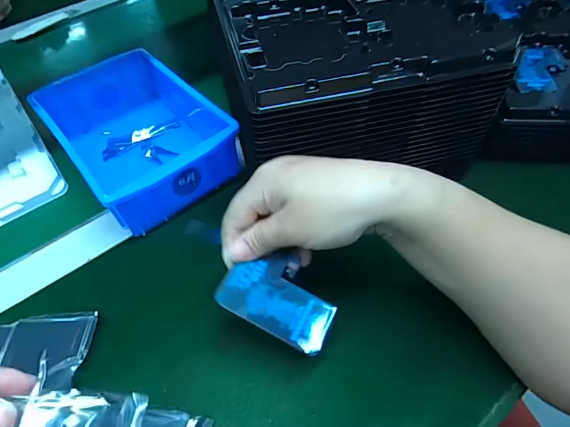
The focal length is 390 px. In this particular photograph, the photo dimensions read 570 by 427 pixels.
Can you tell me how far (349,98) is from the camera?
272 millimetres

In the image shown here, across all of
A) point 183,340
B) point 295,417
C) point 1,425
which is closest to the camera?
point 1,425

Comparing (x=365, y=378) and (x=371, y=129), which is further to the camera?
(x=371, y=129)

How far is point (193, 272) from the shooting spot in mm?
326

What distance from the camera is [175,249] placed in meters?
0.341

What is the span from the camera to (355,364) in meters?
0.265

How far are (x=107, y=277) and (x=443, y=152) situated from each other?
0.316 meters

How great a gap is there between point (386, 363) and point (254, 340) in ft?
0.310

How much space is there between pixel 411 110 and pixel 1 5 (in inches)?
26.09

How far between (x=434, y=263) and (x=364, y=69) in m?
0.137

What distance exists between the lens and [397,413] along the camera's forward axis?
255mm

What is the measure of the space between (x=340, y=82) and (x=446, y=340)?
0.192m

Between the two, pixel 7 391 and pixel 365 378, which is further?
pixel 365 378

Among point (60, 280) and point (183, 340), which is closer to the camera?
point (183, 340)

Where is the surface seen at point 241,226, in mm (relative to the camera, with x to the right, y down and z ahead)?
(-28, 8, 251)

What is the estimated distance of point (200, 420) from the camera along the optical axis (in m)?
0.260

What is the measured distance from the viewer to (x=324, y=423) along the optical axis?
0.254 meters

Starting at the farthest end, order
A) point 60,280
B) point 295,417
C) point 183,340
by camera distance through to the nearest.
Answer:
point 60,280 > point 183,340 > point 295,417

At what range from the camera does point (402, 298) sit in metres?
0.269

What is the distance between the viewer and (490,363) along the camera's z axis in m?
0.265

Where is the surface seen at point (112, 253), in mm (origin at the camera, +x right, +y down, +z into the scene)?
(-155, 36, 348)

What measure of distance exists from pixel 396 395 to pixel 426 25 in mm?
287

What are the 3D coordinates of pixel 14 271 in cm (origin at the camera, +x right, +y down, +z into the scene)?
(-24.4, 5.2, 34.9)
